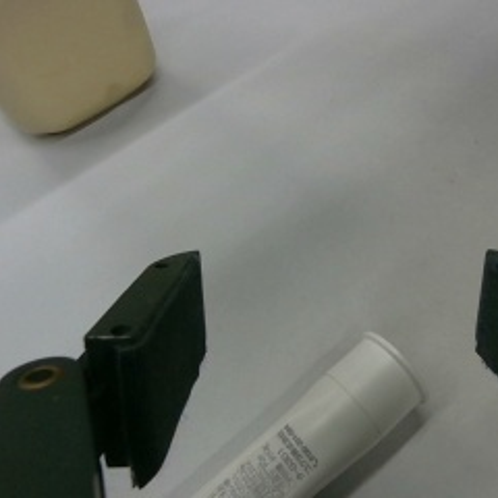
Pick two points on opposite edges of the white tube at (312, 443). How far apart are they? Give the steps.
Actual size ~ 2.1 cm
Opposite edges: (285, 413), (339, 473)
Apparent size = sqrt((339 - 285)**2 + (473 - 413)**2) = 81 px
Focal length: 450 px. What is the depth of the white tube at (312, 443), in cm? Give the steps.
Depth = focal length * actual size / apparent size = 450 * 2.1 / 81 = 11.7 cm
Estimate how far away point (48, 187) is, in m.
0.215
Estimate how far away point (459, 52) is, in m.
0.246
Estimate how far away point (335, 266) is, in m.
0.175
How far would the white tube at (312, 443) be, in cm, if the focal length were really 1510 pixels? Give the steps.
Depth = focal length * actual size / apparent size = 1510 * 2.1 / 81 = 39.1 cm
